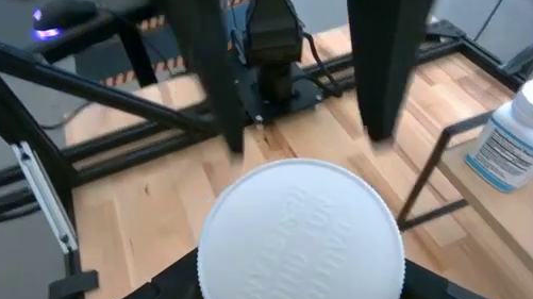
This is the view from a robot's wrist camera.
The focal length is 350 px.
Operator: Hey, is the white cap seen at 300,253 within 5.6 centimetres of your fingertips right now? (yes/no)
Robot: yes
